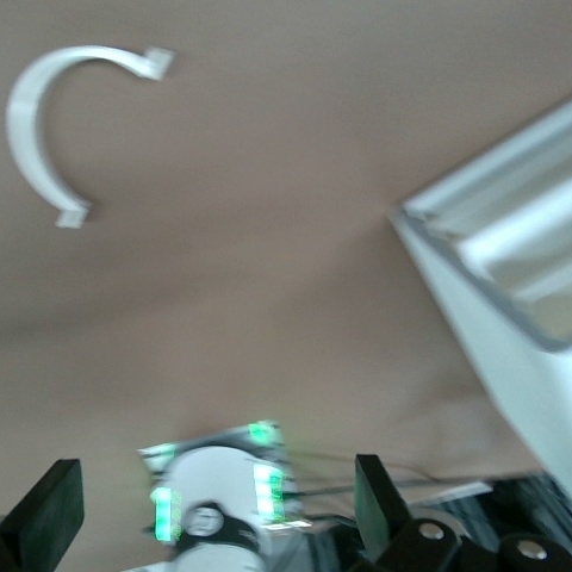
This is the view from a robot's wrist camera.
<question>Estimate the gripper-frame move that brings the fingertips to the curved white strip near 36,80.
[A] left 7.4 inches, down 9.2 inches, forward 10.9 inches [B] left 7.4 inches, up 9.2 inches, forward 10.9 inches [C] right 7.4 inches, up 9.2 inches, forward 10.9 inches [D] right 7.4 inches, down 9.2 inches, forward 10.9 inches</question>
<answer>[B] left 7.4 inches, up 9.2 inches, forward 10.9 inches</answer>
